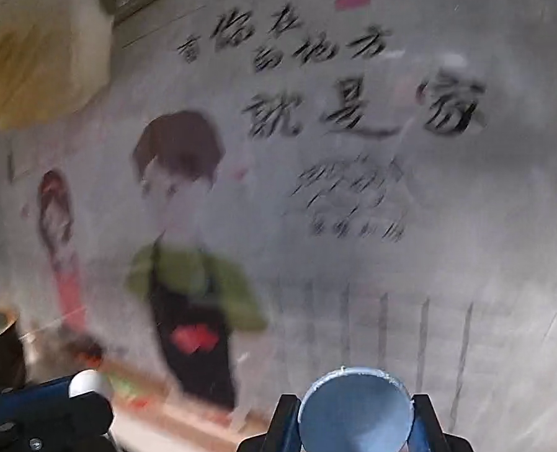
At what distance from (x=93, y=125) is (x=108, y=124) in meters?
0.050

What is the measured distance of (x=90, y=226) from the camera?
0.602 meters

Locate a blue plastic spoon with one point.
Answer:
(353,444)

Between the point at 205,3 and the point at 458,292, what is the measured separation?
42.5 cm

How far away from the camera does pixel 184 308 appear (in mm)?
499

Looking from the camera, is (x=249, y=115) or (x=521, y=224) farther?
(x=249, y=115)

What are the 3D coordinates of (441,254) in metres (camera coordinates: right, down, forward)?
(0.139, 0.022, 0.306)

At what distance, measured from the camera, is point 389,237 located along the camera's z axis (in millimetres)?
330

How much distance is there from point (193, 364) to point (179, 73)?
392 mm

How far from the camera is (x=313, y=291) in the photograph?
1.259ft

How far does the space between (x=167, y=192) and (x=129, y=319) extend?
24.1 cm

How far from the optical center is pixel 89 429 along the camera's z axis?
128mm

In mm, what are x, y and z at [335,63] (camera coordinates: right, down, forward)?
(45, -152, 330)

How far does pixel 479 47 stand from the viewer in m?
0.260

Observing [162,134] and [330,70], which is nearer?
[330,70]

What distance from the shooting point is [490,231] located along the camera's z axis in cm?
28.0

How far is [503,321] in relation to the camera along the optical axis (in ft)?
0.926

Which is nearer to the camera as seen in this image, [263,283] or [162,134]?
[263,283]
